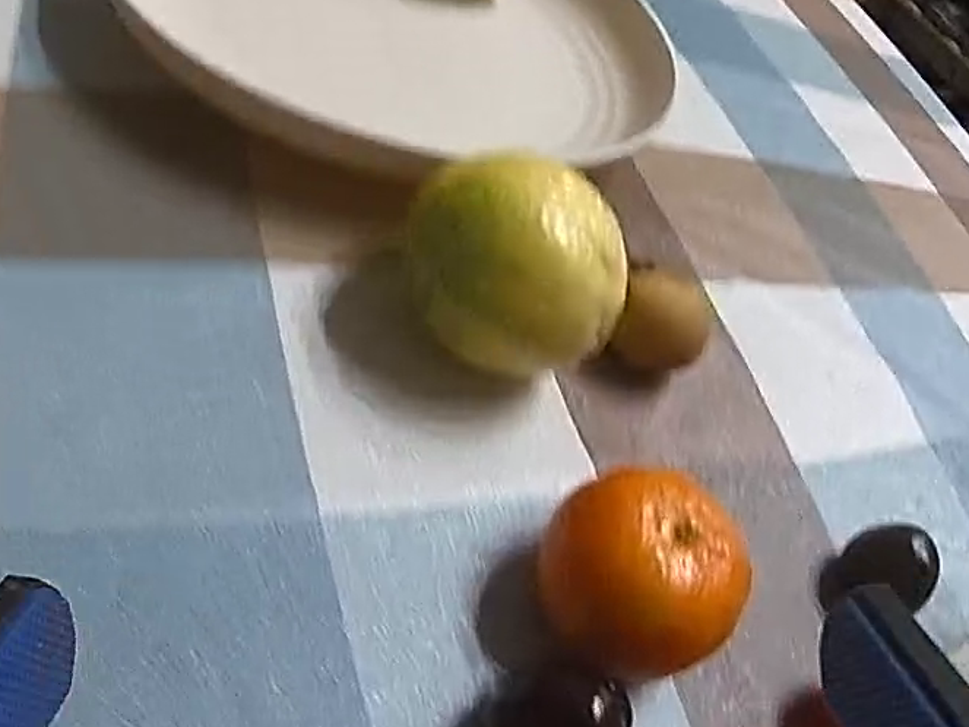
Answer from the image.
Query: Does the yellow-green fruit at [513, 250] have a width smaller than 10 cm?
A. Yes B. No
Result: A
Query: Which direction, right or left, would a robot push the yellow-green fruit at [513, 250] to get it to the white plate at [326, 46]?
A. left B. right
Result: A
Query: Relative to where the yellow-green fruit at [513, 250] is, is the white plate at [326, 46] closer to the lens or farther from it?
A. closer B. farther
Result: B
